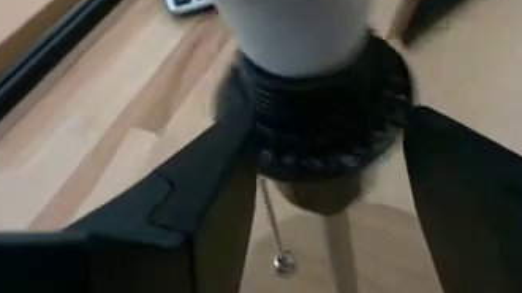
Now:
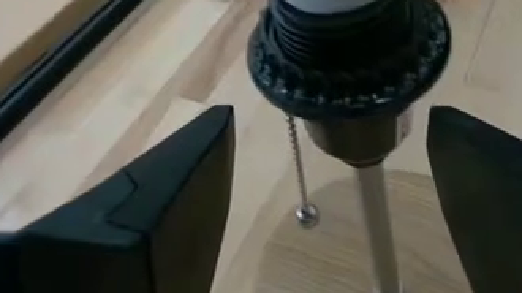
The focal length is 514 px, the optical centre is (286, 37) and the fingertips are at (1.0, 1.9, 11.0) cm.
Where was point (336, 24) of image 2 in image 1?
[306, 88]
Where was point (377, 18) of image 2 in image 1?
[346, 82]
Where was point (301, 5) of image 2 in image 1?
[271, 68]
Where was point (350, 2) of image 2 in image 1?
[319, 66]
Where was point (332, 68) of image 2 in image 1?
[303, 131]
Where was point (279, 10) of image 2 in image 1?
[247, 71]
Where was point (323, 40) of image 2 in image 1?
[293, 104]
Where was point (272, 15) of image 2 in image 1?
[240, 74]
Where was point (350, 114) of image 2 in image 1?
[320, 176]
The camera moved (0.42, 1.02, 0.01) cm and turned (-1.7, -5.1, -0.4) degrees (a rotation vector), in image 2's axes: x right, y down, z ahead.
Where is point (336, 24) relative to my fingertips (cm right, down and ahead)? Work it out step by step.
Match in image 1: (306, 88)
Lens distortion: small
Without the rotation = (306, 88) rotated by (1.7, 5.1, 0.4) degrees = (352, 73)
Disparity in y = 73 - 24 = 49 px
Pixels from centre = 73 - 37 = 36 px
Depth = (focal length · move down - pixels from centre · move ahead) / disparity = (514 · 1.02 - 36 · 0.01) / 49 = (524.28 - 0.36) / 49 = 523.92 / 49 = 10.7 cm
Right of the camera = (x - centre x) · depth / focal length = (336 - 286) · 10.7 / 514 = 1.0 cm
Down from the camera = (y - centre y) · depth / focal length = (24 - 37) · 10.7 / 514 = -0.3 cm
From the fingertips = (right, down, depth) - fingertips = (1.0, -0.3, 10.7) - (1.0, 1.9, 11.0) = (0.0, -2.2, -0.3) cm
Is that point where the fingertips would close? no
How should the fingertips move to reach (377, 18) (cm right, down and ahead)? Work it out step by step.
Match in image 1: (346, 82)
Lens distortion: small
Without the rotation = (346, 82) rotated by (1.7, 5.1, 0.4) degrees = (393, 68)
Disparity in y = 68 - 18 = 50 px
Pixels from centre = 68 - 37 = 31 px
Depth = (focal length · move down - pixels from centre · move ahead) / disparity = (514 · 1.02 - 31 · 0.01) / 50 = (524.28 - 0.31) / 50 = 523.97 / 50 = 10.5 cm
Right of the camera = (x - centre x) · depth / focal length = (377 - 286) · 10.5 / 514 = 1.9 cm
Down from the camera = (y - centre y) · depth / focal length = (18 - 37) · 10.5 / 514 = -0.4 cm
From the fingertips = (right, down, depth) - fingertips = (1.9, -0.4, 10.5) - (1.0, 1.9, 11.0) = (0.9, -2.3, -0.5) cm
Is that point where the fingertips would close? no
